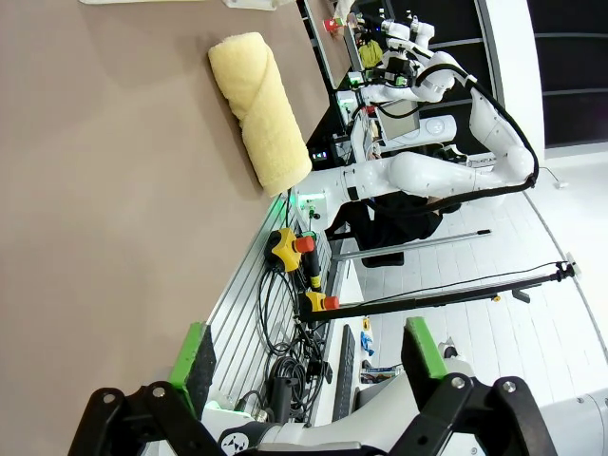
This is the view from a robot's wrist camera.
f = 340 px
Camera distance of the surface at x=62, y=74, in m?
Its depth is about 0.193 metres.
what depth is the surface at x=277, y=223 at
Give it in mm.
I'd say 897 millimetres.
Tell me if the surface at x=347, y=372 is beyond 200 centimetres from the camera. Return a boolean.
False
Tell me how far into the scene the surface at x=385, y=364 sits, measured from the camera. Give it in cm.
224.8 centimetres or so.
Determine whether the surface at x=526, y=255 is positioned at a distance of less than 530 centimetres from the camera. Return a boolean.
True
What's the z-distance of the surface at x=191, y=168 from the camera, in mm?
Depth: 345 millimetres.
